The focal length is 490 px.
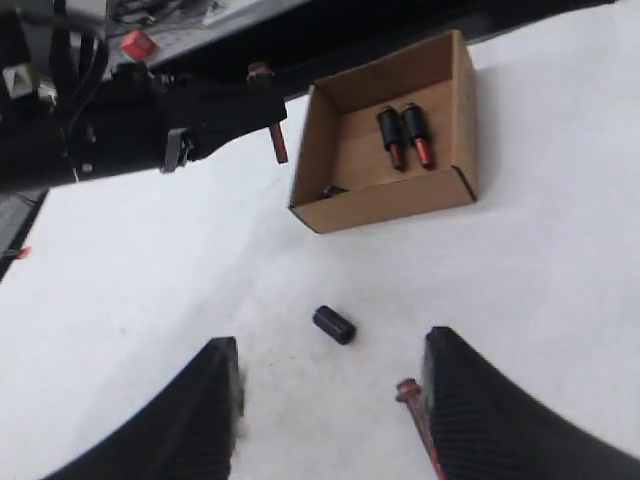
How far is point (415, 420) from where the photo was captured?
11.61 inches

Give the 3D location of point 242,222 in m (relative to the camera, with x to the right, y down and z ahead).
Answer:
(-0.075, 0.003, 0.450)

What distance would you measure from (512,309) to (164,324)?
29.0 centimetres

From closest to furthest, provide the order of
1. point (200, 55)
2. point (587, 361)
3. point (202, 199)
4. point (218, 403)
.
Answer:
point (218, 403)
point (587, 361)
point (202, 199)
point (200, 55)

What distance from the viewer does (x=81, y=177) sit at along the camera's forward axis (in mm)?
294

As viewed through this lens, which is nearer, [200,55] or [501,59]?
[501,59]

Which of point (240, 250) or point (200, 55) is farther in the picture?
point (200, 55)

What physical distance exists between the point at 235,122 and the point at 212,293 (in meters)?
0.163

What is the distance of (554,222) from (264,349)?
0.728 ft

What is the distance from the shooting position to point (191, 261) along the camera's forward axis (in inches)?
17.99

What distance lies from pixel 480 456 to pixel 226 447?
2.16 inches

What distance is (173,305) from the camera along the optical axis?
0.440 metres

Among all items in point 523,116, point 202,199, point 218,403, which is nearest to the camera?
point 218,403

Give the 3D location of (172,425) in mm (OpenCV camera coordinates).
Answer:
(-25, 34, 81)

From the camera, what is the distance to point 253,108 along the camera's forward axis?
33.6 centimetres

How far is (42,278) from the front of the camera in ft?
1.845

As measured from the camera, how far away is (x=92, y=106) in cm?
29.3

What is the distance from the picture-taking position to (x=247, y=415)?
35.1 cm

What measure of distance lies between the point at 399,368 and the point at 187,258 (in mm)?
236

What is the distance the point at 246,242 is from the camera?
1.430ft

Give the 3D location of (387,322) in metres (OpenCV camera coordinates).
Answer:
(0.043, 0.071, 0.336)

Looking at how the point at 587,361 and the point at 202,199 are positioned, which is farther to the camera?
the point at 202,199

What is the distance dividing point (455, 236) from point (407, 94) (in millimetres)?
166
